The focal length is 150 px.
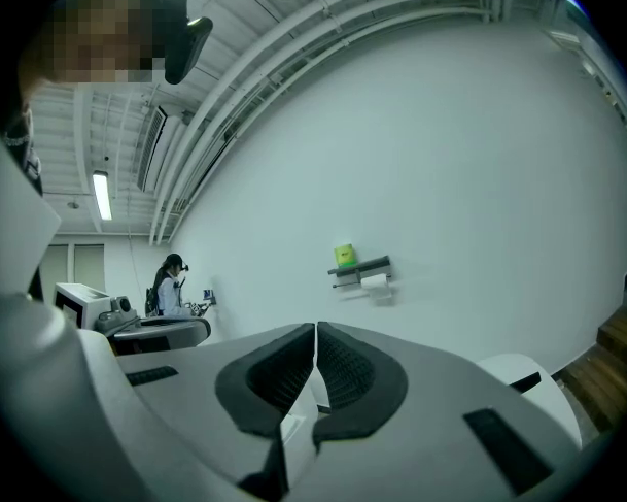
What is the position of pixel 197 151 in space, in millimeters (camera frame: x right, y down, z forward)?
(-1222, -1030, 1229)

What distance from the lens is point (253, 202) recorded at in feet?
4.042

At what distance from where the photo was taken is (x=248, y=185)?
127.3 centimetres

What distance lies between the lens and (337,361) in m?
0.082

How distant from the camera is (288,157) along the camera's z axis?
1023 millimetres

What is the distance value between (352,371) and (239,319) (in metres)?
1.675

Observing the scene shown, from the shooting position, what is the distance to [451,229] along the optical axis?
55.3 cm

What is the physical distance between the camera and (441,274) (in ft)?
1.917

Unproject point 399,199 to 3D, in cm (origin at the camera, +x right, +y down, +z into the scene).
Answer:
(41.8, -24.7, 67.0)

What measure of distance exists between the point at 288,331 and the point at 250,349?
34 mm

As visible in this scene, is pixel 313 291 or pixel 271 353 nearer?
pixel 271 353

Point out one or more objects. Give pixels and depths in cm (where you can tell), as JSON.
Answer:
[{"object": "dark holder shelf", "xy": [360, 268]}, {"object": "small green package", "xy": [345, 256], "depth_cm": 73.5}, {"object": "person", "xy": [170, 285]}, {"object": "white paper roll", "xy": [376, 282], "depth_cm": 64.8}]

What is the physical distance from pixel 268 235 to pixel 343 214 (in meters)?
0.600

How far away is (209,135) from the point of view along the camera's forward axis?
1.123 m

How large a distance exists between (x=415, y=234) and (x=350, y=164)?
51.1cm

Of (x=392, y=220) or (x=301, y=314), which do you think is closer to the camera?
(x=392, y=220)

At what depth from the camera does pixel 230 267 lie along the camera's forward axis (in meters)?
1.460

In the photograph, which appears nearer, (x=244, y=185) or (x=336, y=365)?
(x=336, y=365)
